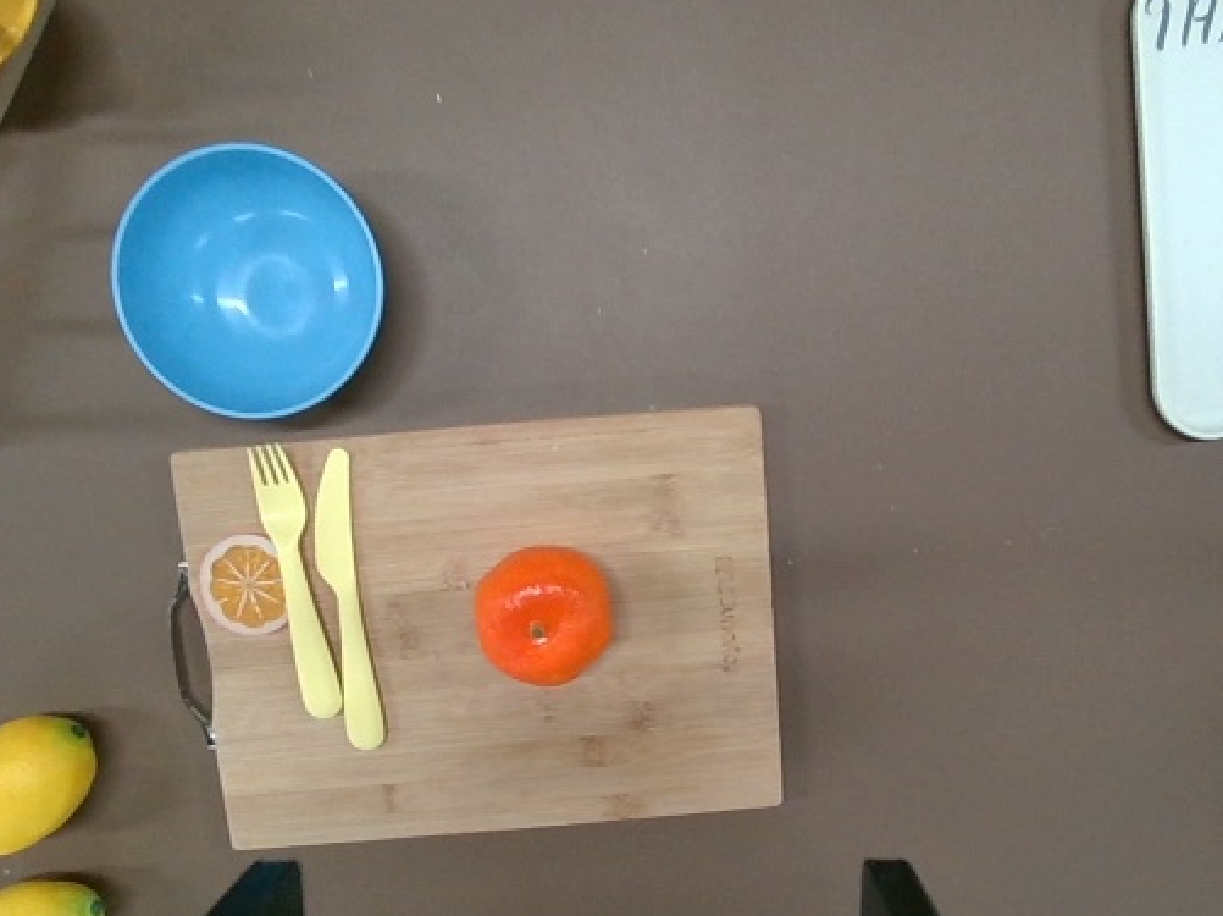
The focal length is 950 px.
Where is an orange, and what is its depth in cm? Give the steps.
Position in the image: (543, 614)
Edges: (544, 545), (544, 685)
Size in pixels = 685 − 545 = 140 px
Actual size ≈ 7.3 cm
Distance from the camera = focal length × actual size / size in pixels = 950 × 7.3 / 140 = 49.5 cm
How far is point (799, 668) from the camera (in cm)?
56.5
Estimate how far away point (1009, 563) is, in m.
0.559
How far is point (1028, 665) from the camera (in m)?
0.569
